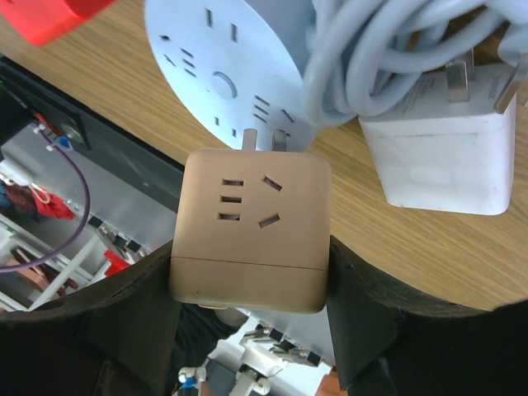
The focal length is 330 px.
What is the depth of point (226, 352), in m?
2.12
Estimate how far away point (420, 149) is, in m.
0.13
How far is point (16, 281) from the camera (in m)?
1.85
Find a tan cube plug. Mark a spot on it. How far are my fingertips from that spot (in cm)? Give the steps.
Where the fingertips would meet: pixel (254, 242), depth ≈ 14.9 cm
Tan cube plug: pixel (252, 237), depth ≈ 11.7 cm
Forward = object depth − fingertip depth = 11.7 − 14.9 = -3.2 cm
Right of the fingertips ≈ 0.0 cm
Down from the fingertips ≈ -0.6 cm
Total distance = √(forward² + right² + down²) = √((-3.2)² + 0.0² + (-0.6)²) = 3.3 cm
